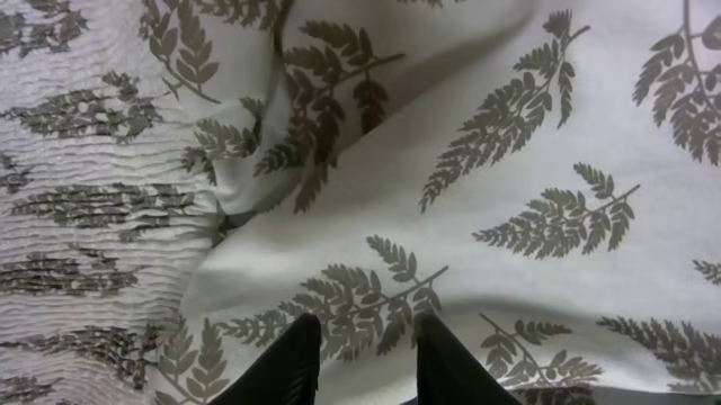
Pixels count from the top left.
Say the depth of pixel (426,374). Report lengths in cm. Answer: Roughly 8.1 centimetres.
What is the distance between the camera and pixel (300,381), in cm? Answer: Somewhere near 7.7 centimetres.
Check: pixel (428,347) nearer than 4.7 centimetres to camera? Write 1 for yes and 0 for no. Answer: 0
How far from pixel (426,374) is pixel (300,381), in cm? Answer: About 2.8 centimetres apart.
